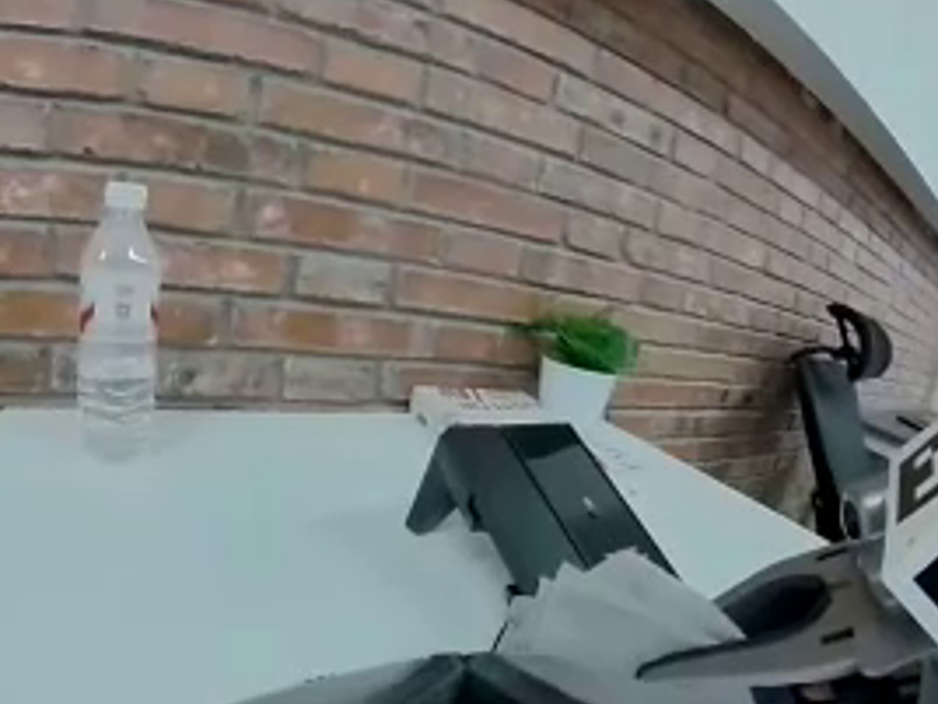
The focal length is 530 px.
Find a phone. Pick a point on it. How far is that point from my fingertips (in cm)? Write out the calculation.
Where the fingertips would meet: pixel (491, 643), depth: about 11.0 cm
Phone: pixel (537, 495), depth: about 33.5 cm
Ahead = object depth - fingertip depth = 33.5 - 11.0 = 22.5 cm
Right of the fingertips: about 4.5 cm
Down from the fingertips: about 0.8 cm
Total distance = sqrt(ahead^2 + right^2 + down^2) = sqrt(22.5^2 + 4.5^2 + 0.8^2) = 23.0 cm
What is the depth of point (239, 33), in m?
0.444
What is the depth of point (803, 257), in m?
1.058
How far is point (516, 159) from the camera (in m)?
0.640
